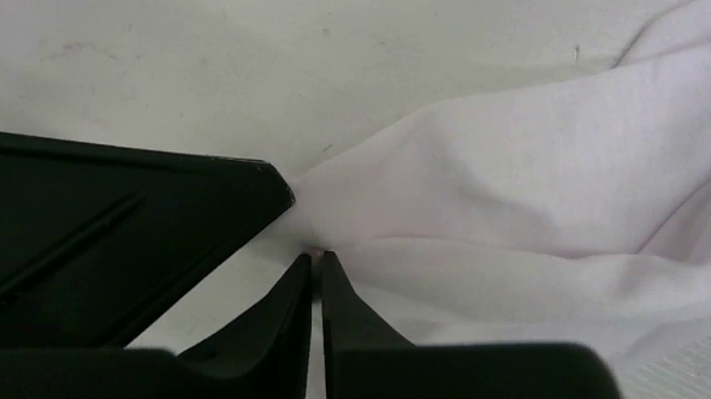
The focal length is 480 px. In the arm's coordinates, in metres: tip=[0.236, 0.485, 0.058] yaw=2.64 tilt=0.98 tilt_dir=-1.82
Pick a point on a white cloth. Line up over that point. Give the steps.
White cloth: pixel (523, 186)
Going straight down, the gripper lands at: (350, 257)
Offset right in the picture ≈ 0.062 m
Offset up in the picture ≈ 0.024 m
Picture right, in the arm's axes = (cos(yaw), sin(yaw)) = (cos(2.64), sin(2.64)) = (-0.877, 0.481)
Picture up, in the arm's axes = (-sin(yaw), cos(yaw)) = (-0.481, -0.877)
Move = offset right × picture right + offset up × picture up = 0.062 × (-0.877, 0.481) + 0.024 × (-0.481, -0.877) = (-0.066, 0.009) m
New position = tip + move = (0.236, 0.485) + (-0.066, 0.009) = (0.170, 0.494) m
Distance to move = √((-0.066)² + 0.009²) = 0.067 m
Lined up already (within 0.02 m)? 0.067 ≥ 0.02, so no
